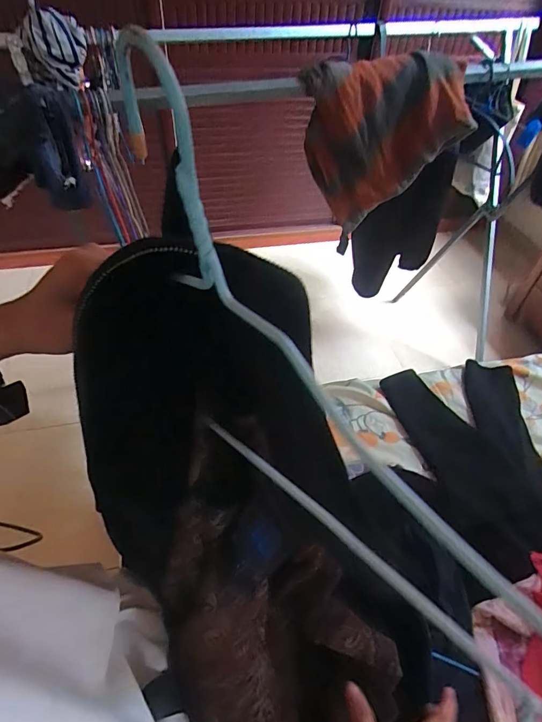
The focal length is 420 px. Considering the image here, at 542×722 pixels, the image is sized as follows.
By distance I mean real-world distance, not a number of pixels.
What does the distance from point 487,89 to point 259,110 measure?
0.591 metres

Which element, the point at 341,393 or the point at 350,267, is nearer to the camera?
the point at 341,393

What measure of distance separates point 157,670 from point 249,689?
0.291ft

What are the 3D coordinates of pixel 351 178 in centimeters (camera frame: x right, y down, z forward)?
(19.8, -44.9, 102.2)

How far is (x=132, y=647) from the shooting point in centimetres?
40.0

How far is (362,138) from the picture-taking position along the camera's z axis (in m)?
0.950

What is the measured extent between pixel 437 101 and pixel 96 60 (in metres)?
0.757

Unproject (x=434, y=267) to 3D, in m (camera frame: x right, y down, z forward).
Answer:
(0.887, -0.505, 2.258)

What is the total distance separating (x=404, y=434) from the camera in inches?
41.84

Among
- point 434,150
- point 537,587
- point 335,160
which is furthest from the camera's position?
point 335,160

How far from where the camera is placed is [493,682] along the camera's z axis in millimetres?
633

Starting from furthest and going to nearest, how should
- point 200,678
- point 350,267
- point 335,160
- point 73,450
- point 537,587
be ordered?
point 350,267 > point 73,450 > point 335,160 > point 537,587 > point 200,678

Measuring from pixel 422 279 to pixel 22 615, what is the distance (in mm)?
2355

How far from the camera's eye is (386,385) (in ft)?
3.766

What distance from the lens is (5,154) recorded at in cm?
64.9

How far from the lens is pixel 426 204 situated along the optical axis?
166.1 cm

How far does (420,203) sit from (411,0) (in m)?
1.285

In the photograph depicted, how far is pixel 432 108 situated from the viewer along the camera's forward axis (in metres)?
0.835

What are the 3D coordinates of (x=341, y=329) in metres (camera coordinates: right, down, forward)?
(0.426, -0.190, 2.513)

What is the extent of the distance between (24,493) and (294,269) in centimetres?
157.9

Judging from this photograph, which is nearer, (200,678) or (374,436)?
(200,678)

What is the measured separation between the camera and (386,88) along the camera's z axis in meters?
0.860
